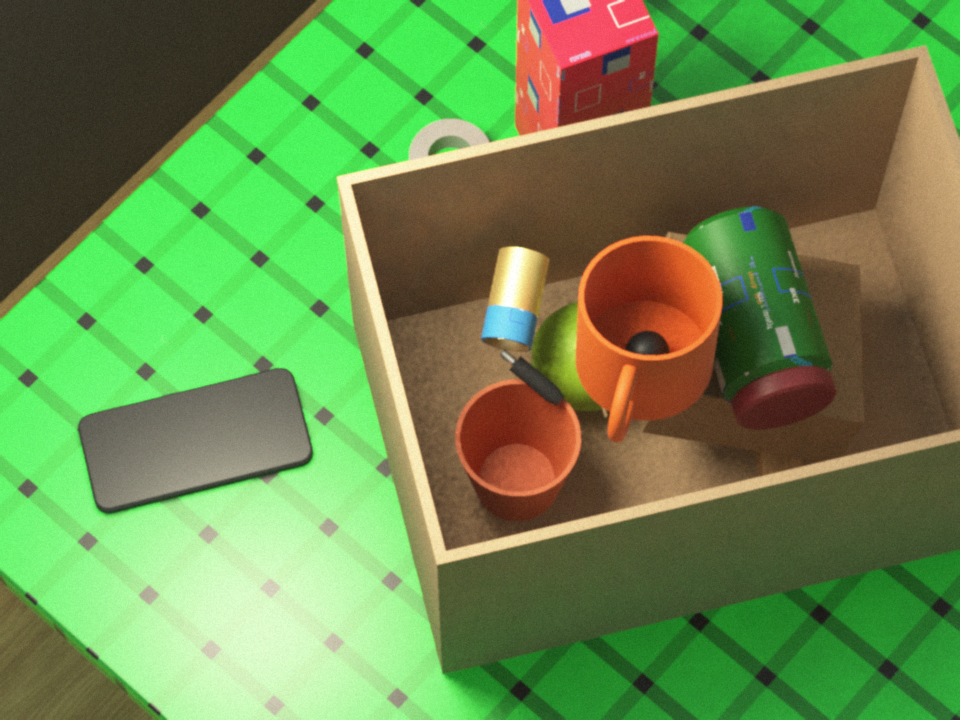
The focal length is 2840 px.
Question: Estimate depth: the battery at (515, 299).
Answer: From the viewpoint of this photo, the battery at (515, 299) is 182 cm away.

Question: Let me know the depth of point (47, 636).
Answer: In camera coordinates, point (47, 636) has a depth of 250 cm.

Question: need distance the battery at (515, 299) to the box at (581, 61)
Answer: The distance of the battery at (515, 299) from the box at (581, 61) is about 16 cm.

